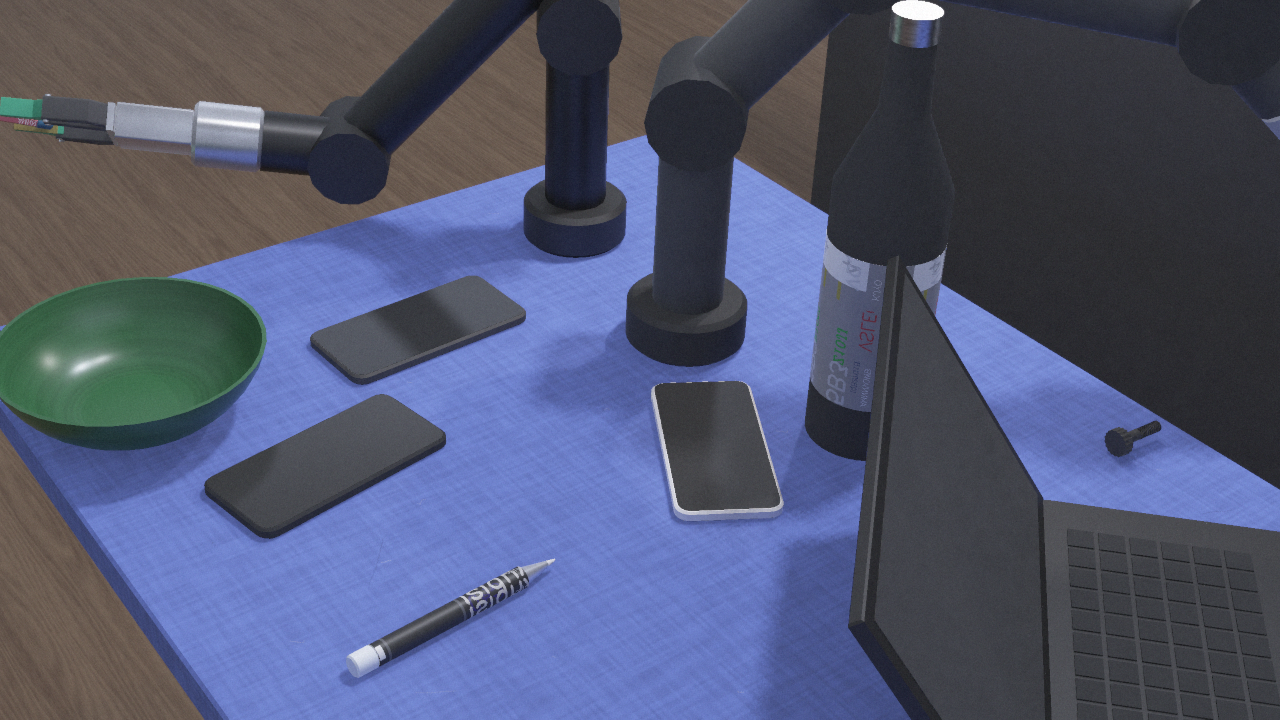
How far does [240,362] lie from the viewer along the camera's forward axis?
1.133 meters

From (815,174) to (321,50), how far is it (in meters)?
1.842

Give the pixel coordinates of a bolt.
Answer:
(1125, 439)

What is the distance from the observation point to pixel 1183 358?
1.371m

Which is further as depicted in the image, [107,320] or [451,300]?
[451,300]

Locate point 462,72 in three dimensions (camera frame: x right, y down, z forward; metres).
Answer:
(-0.134, -0.217, 1.258)

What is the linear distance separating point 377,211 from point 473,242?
4.803ft

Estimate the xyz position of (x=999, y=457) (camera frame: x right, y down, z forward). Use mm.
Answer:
(217, 59, 1007)

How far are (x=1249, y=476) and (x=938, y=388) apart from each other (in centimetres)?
29.1

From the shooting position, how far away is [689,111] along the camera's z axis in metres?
1.085

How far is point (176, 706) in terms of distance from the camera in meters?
1.816

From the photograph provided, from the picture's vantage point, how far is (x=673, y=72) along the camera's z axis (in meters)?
1.093

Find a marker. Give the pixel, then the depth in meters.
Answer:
(442, 619), 0.947 meters

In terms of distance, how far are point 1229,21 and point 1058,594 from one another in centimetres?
37.0

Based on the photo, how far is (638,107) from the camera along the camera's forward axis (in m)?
3.122

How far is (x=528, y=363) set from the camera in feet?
3.896

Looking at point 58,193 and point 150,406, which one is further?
point 58,193

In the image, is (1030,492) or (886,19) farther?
(886,19)

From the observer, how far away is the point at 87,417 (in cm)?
110.7
